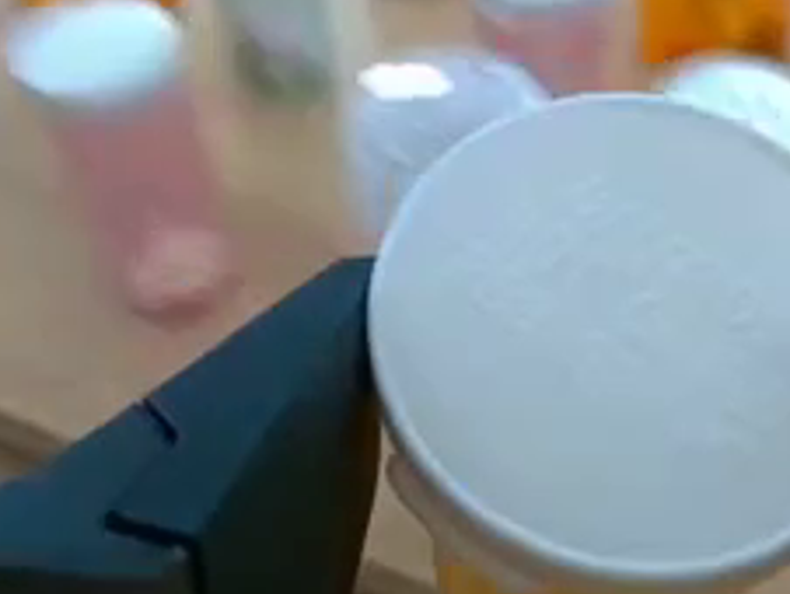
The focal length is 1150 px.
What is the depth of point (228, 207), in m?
0.244
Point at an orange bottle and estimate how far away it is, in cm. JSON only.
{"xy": [606, 417], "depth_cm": 8.6}
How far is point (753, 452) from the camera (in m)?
0.085
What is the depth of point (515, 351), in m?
0.089
